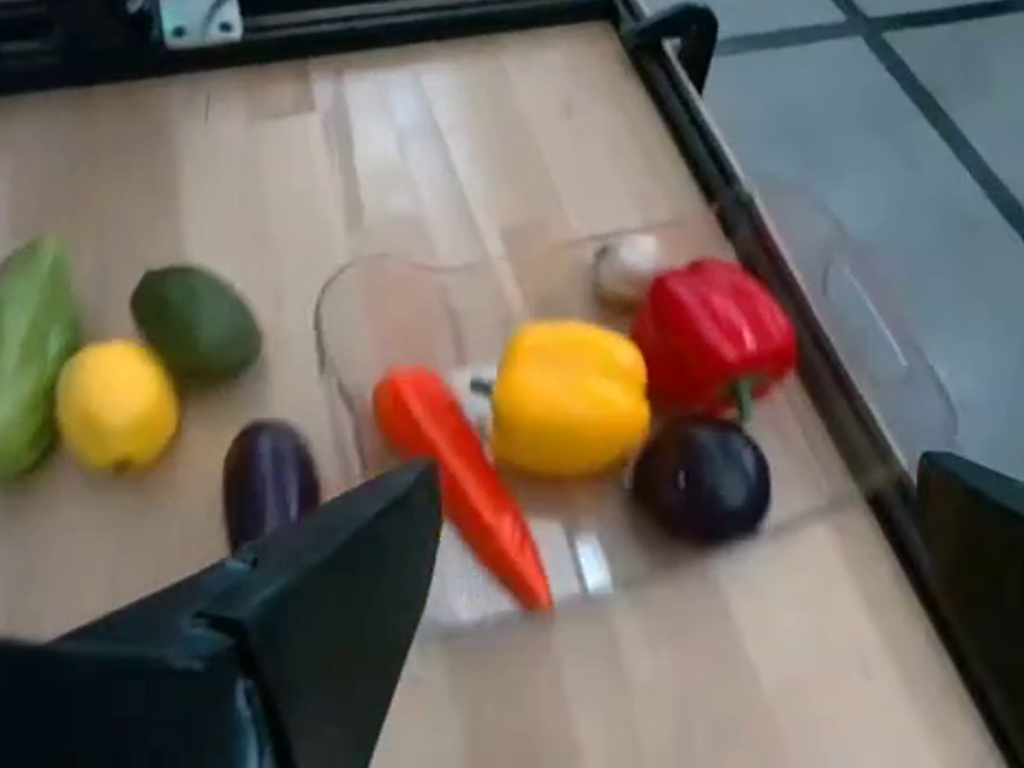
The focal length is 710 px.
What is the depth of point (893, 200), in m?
1.69
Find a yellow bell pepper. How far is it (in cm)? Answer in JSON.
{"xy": [569, 405], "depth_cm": 33.7}
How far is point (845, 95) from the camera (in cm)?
184.5
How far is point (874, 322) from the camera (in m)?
0.45
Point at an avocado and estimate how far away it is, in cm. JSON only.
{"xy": [195, 320], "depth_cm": 36.0}
